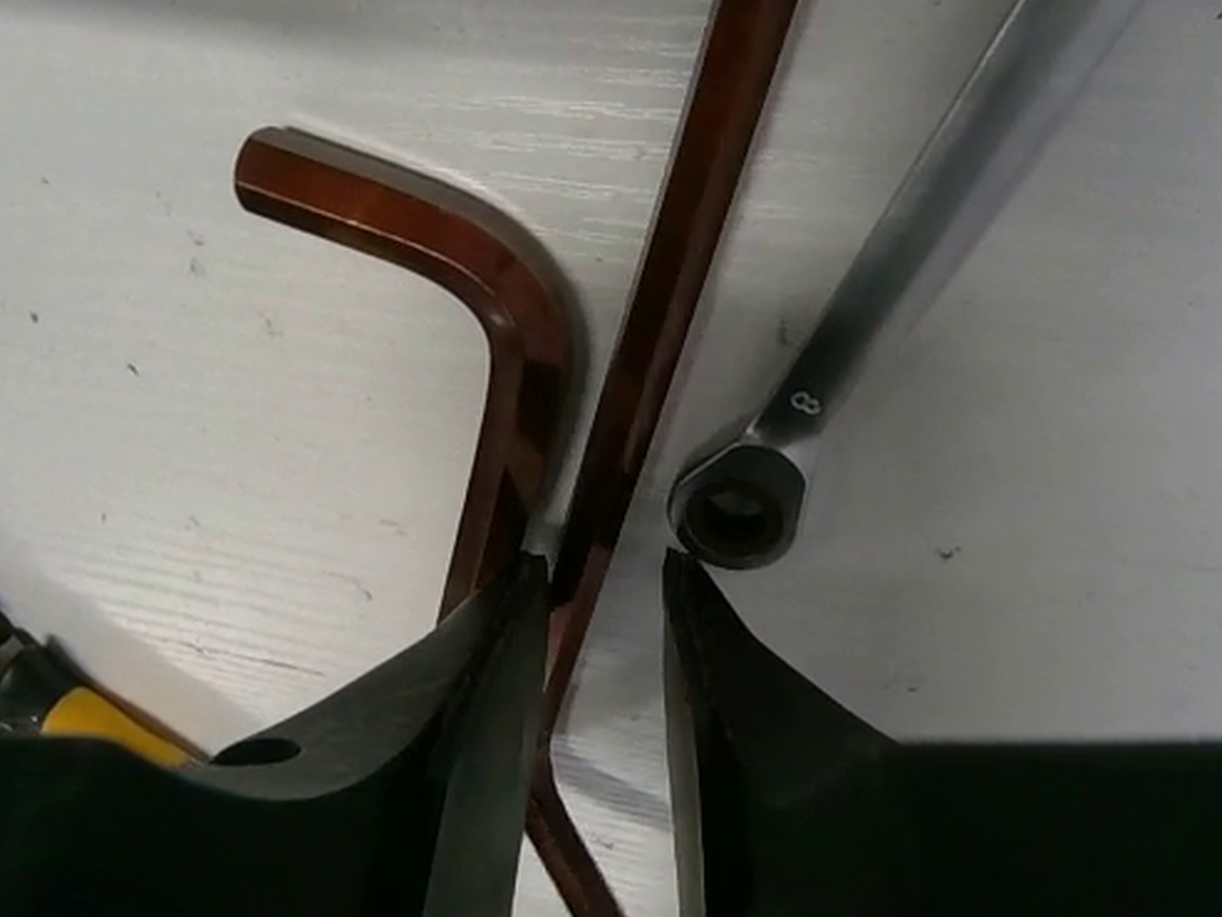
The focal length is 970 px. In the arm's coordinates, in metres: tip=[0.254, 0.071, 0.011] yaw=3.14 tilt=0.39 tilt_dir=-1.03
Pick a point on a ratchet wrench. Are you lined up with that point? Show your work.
Ratchet wrench: at (734, 504)
Where the gripper would land: (607, 567)
Gap right in the picture ≈ 0.019 m
Gap up in the picture ≈ 0.016 m
Picture right, in the arm's axes = (cos(yaw), sin(yaw)) = (cos(3.14), sin(3.14)) = (-1.000, 0.002)
Picture up, in the arm's axes = (-sin(yaw), cos(yaw)) = (-0.002, -1.000)
Move = gap right × picture right + gap up × picture up = 0.019 × (-1.000, 0.002) + 0.016 × (-0.002, -1.000) = (-0.019, -0.016) m
Target = tip + move = (0.254, 0.071) + (-0.019, -0.016) = (0.235, 0.055) m
Distance to move = √((-0.019)² + (-0.016)²) = 0.025 m
Lined up (within 0.02 m)? 0.025 ≥ 0.02, so no
